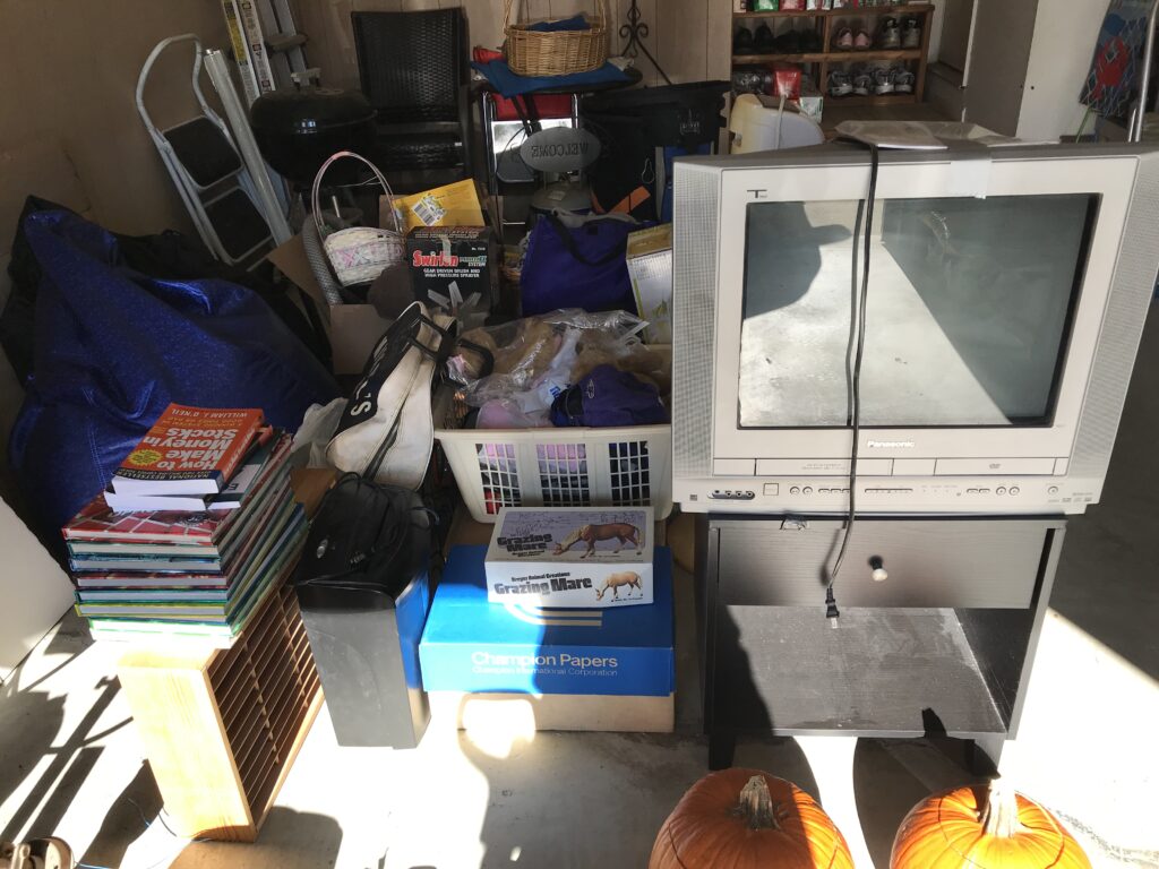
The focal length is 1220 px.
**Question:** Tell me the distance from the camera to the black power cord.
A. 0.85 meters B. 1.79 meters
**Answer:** B.

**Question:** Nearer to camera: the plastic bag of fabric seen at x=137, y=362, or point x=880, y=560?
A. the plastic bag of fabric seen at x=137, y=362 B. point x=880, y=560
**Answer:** B.

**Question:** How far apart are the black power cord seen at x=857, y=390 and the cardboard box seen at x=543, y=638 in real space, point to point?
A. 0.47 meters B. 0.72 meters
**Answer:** B.

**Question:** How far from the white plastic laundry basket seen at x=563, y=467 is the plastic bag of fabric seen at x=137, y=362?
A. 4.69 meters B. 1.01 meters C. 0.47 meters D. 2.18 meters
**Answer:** B.

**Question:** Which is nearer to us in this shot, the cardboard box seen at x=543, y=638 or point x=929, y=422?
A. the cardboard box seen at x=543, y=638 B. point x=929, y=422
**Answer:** B.

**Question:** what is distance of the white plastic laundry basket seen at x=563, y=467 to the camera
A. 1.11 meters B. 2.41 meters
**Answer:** B.

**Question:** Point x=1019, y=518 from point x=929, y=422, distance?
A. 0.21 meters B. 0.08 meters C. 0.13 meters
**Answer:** A.

